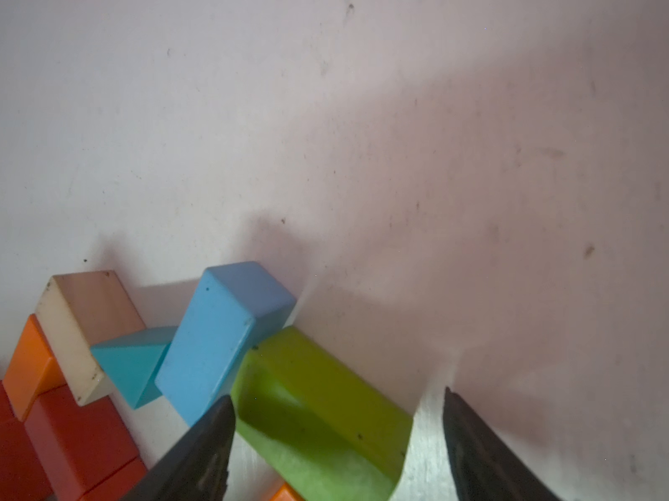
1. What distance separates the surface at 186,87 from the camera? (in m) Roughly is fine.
roughly 0.14 meters
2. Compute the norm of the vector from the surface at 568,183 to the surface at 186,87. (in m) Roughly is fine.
roughly 0.17 meters
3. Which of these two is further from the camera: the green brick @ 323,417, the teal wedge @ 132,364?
the teal wedge
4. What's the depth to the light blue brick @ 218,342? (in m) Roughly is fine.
roughly 0.11 meters
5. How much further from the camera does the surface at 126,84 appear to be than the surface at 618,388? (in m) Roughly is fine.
roughly 0.08 meters
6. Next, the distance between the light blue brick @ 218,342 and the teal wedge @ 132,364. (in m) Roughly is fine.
roughly 0.05 meters
